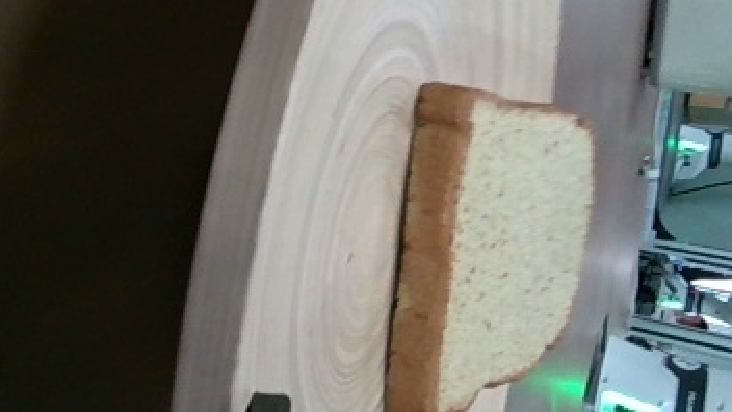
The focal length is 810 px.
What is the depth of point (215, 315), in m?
0.108
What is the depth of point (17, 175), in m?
0.137
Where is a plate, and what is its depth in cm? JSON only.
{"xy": [439, 44], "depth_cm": 25.5}
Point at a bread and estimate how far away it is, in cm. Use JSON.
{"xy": [502, 252], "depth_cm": 27.9}
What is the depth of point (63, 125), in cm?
14.5
